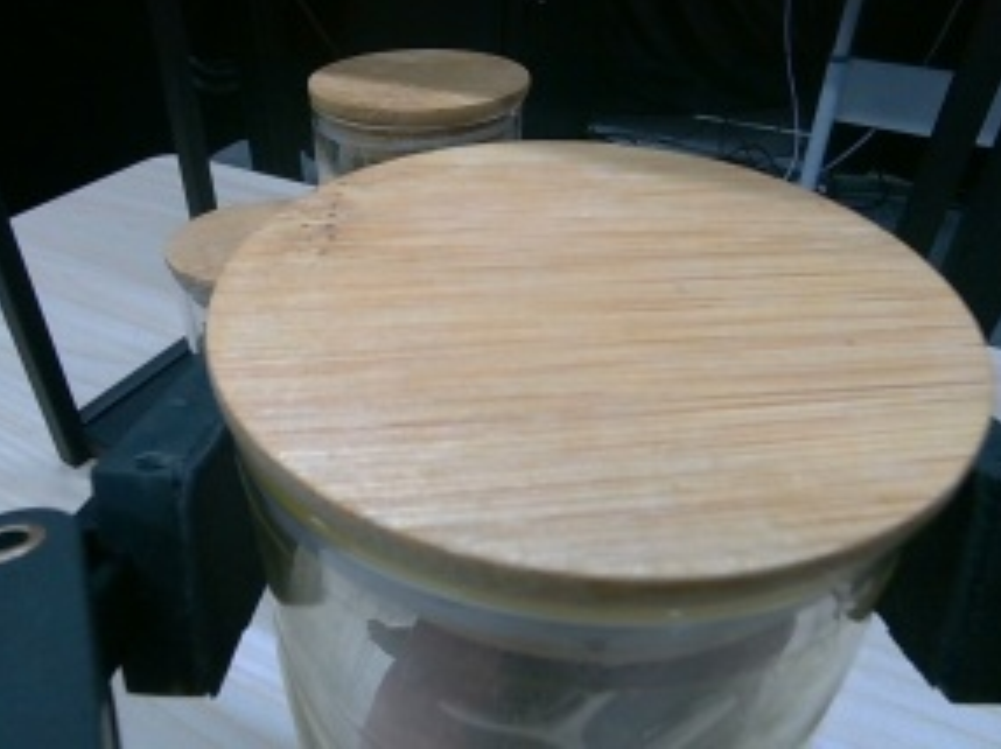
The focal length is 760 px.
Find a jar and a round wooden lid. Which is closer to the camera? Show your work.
Jar: pixel (404, 103), depth ≈ 20.8 cm
Round wooden lid: pixel (600, 376), depth ≈ 6.5 cm
Compare the depths: 6.5 < 20.8
Closer: round wooden lid
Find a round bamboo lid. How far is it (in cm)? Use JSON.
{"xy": [208, 236], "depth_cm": 28.2}
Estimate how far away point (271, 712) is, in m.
0.24
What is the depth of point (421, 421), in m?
0.06
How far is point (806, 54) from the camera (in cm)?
186.5
